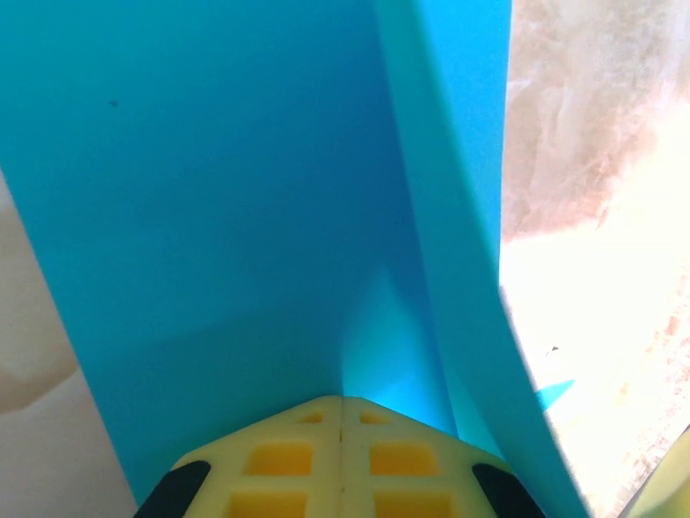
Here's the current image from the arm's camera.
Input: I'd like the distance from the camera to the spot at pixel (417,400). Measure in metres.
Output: about 0.107 metres
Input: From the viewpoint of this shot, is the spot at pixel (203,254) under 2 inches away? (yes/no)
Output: no
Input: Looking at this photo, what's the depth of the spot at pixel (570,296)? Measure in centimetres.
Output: about 15.6 centimetres
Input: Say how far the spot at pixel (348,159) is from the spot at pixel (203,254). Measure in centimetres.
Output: about 3.0 centimetres
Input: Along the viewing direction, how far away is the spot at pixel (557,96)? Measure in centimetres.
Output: about 11.4 centimetres
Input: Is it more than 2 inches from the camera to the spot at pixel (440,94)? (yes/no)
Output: yes
